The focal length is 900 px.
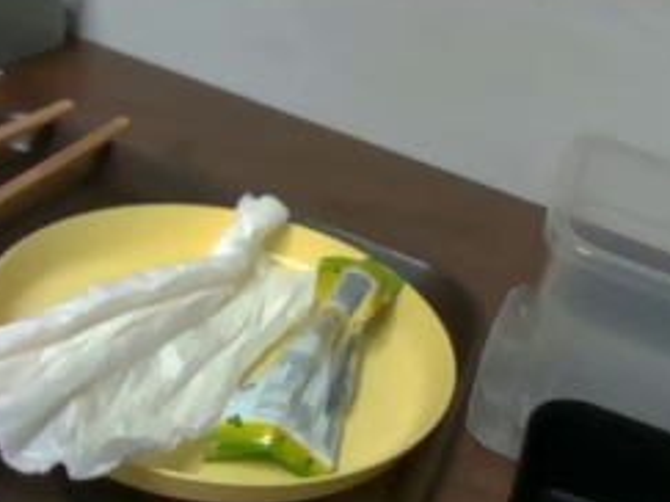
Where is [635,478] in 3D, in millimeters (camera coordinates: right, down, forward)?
(121, 92, 342)

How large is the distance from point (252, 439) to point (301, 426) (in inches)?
0.78

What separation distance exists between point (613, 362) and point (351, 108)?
0.321 metres

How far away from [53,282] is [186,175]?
0.141 meters

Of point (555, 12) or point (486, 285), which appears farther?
point (555, 12)

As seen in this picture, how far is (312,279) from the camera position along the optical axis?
423 mm

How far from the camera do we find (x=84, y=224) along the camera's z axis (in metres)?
0.418

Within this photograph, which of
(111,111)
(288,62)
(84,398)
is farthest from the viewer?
(288,62)

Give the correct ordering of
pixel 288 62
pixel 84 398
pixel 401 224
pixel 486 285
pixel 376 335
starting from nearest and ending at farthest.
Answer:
pixel 84 398 < pixel 376 335 < pixel 486 285 < pixel 401 224 < pixel 288 62

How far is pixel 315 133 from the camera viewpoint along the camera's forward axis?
621 mm

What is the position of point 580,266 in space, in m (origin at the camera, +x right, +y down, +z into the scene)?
(0.091, 0.005, 0.325)

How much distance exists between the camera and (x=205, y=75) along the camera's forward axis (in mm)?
651

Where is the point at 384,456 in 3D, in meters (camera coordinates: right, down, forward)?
(0.019, 0.075, 0.327)

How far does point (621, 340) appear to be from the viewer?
345 mm

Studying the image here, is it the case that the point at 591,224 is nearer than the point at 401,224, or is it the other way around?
the point at 591,224

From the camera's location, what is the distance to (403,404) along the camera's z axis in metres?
0.368

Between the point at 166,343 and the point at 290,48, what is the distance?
0.317 m

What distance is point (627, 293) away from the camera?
1.069ft

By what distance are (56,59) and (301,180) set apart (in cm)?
18.6

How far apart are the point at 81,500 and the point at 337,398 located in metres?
0.098

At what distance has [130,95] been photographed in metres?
0.604

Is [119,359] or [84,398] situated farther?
[119,359]

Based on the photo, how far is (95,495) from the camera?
0.312 m
